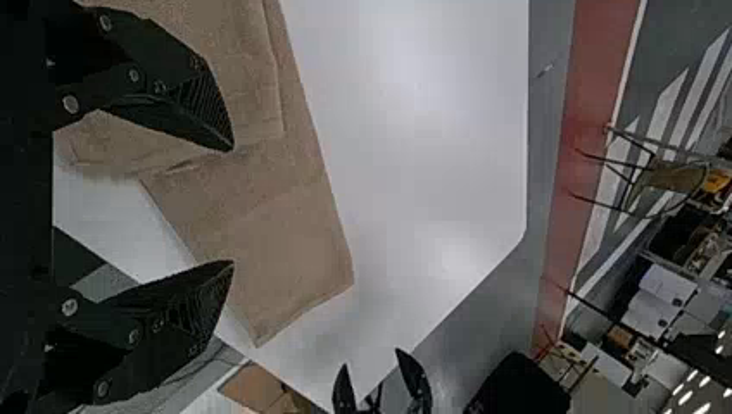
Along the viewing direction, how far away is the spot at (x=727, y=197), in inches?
245.7 inches
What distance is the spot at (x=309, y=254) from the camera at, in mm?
462 millimetres
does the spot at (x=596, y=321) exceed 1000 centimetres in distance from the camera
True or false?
false
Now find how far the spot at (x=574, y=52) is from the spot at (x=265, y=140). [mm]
2576 millimetres
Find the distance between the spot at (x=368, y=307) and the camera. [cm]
61.8 centimetres
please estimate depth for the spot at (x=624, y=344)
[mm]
7210 millimetres
